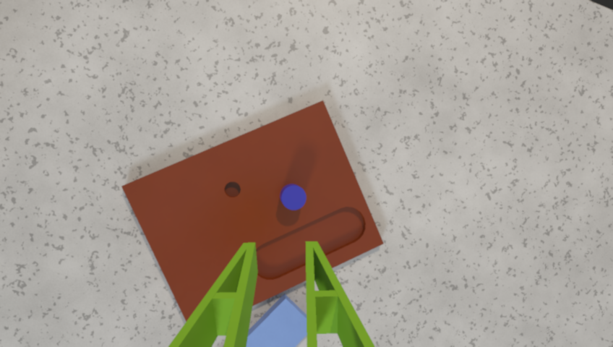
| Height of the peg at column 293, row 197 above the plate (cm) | 1.7 |
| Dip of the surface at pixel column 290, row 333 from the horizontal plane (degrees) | 0 |
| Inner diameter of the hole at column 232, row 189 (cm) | 1.2 |
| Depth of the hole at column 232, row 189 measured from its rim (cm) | 0.6 |
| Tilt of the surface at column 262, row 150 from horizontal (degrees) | 0 |
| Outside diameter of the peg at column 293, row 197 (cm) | 1.7 |
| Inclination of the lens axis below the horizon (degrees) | 82 |
